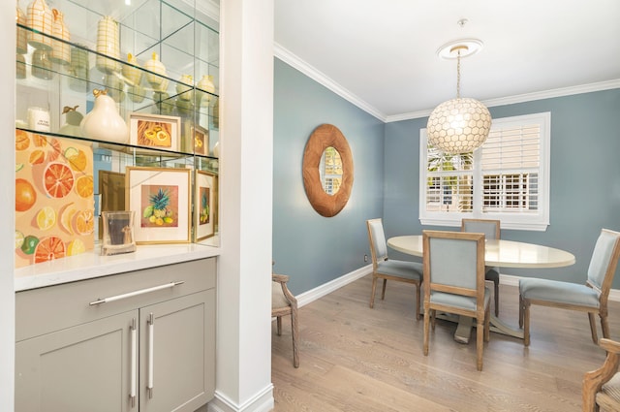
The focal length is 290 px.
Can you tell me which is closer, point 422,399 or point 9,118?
point 9,118

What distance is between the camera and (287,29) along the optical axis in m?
2.47

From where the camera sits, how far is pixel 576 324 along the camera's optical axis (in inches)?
106

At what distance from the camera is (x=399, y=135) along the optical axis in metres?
4.82

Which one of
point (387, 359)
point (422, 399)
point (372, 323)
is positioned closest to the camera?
point (422, 399)

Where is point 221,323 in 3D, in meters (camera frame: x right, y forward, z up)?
(-0.46, 1.49, -0.61)

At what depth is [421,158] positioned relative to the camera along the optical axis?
4613 mm

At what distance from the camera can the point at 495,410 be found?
1.60 metres

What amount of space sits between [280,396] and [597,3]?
3.45 m

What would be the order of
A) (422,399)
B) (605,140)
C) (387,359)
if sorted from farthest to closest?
(605,140), (387,359), (422,399)

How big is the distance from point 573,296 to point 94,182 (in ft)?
10.8

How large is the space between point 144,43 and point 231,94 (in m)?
0.66

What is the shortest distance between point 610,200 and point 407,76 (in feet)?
9.41

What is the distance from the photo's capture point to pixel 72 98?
4.34 ft

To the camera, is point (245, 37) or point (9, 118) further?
point (245, 37)

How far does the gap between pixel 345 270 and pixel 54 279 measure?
332cm

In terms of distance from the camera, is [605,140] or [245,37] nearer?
[245,37]

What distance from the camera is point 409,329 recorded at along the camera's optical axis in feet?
8.48

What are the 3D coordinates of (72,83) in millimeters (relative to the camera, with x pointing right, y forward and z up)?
(-1097, 1316, 563)

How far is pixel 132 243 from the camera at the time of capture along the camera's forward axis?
4.33 feet

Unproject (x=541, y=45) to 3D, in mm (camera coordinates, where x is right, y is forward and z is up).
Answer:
(2116, 2613, 1473)

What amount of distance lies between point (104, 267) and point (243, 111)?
34.9 inches

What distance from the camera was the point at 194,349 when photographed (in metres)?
1.40
